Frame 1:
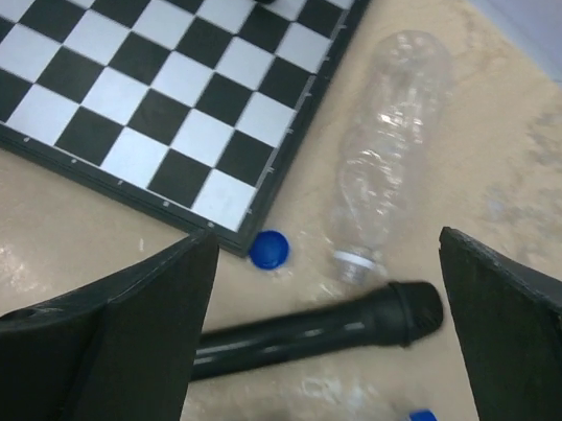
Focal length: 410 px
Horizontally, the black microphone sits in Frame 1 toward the right.
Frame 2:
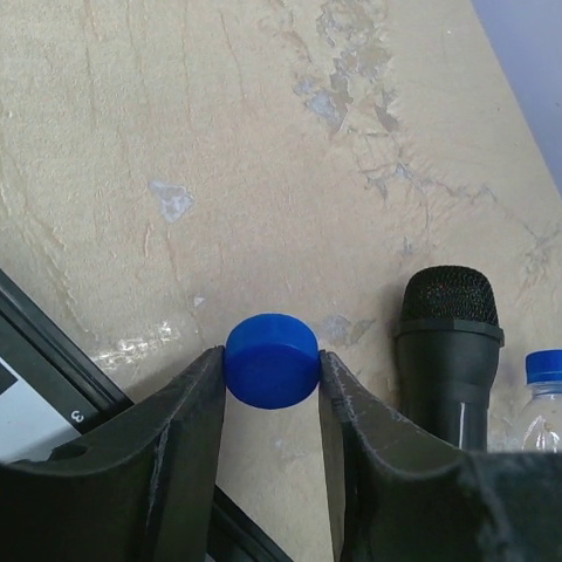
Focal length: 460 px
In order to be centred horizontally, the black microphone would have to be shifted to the left.
